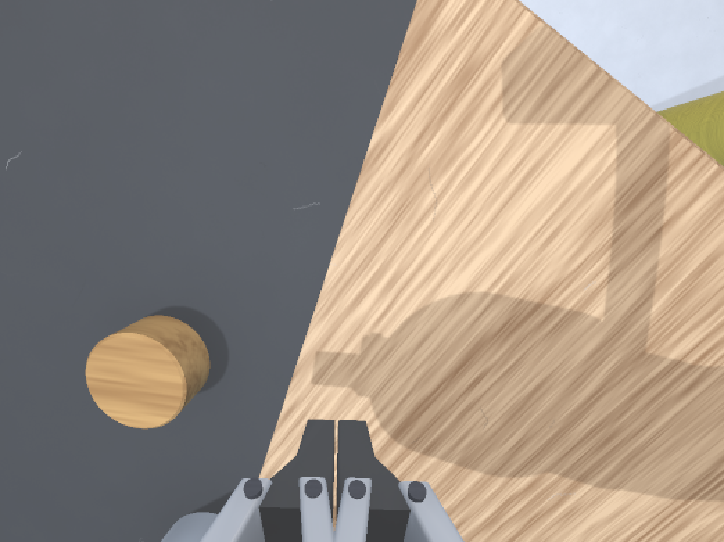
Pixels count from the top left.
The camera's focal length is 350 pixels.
### Is it more than 10in from the camera to the cylinder at [147, 372]? (Y/N)
N

### camera to the surface at [579, 106] distance pls
Use a full sentence.
The scene depth at the surface at [579, 106] is 5.1in.

### Work out how far the surface at [480, 236] is from the cylinder at [147, 372]. Use a full sentence.
From the surface at [480, 236] to the cylinder at [147, 372] it is 5.6in.

### Which is at a greater distance from the camera, the surface at [309, 11] or the surface at [233, 429]? Use a full sentence.
For the surface at [309, 11] versus the surface at [233, 429], the deeper object is the surface at [233, 429].

